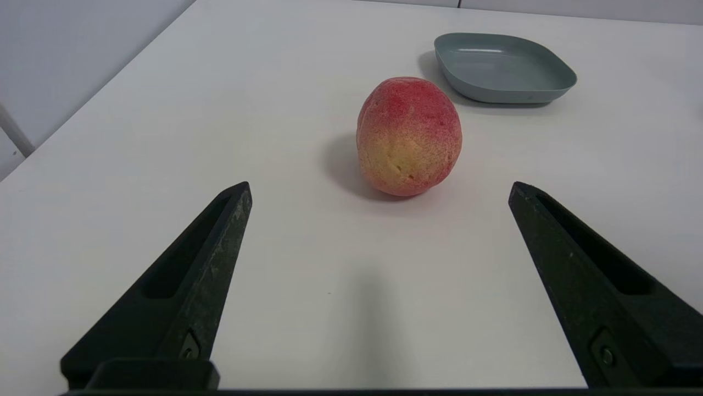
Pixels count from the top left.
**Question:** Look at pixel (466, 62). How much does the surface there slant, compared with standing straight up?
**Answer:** 80 deg

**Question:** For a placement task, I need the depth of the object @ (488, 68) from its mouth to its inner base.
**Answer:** 2.0 cm

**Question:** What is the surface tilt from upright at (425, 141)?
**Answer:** 33 deg

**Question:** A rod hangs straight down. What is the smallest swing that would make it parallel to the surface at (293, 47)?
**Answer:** 90 deg

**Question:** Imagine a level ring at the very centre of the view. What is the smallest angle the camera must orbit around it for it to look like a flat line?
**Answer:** 45 deg

